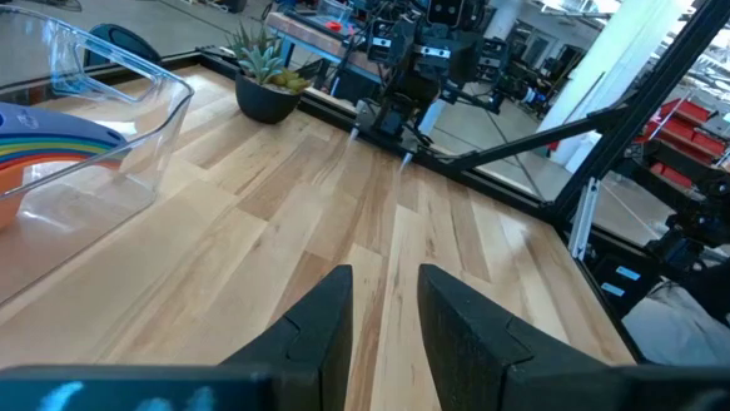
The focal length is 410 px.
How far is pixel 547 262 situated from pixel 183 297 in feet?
1.752

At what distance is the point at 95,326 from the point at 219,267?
101 mm

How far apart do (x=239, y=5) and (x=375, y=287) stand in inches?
216.61

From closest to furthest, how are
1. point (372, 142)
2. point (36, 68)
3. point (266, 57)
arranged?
point (36, 68)
point (266, 57)
point (372, 142)

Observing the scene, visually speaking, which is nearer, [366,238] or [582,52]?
[366,238]

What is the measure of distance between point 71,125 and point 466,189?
2.037 feet

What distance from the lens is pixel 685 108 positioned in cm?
392.6

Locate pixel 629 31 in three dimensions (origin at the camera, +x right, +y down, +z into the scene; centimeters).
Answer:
(230.4, -151.3, 361.1)

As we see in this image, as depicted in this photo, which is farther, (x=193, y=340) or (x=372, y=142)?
(x=372, y=142)

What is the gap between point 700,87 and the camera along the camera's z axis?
386.4 centimetres

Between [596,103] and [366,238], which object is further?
[596,103]

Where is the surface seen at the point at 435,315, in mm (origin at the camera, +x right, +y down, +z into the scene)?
(16, 25, 91)

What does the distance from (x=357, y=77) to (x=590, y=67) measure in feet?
9.828

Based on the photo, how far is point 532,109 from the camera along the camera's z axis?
13.816 ft

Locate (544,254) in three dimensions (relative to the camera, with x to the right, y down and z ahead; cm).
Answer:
(28.2, 7.8, 64.6)

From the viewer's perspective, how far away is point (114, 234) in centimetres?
31.2

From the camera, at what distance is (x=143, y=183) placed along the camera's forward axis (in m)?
0.382

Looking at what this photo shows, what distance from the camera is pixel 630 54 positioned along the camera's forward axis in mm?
3638

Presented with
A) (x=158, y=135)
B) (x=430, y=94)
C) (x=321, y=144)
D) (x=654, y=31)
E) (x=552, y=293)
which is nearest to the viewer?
(x=158, y=135)

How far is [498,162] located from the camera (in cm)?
88.1

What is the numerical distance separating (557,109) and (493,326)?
450.2cm

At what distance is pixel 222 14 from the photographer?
16.090 feet

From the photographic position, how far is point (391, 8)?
60.3 centimetres
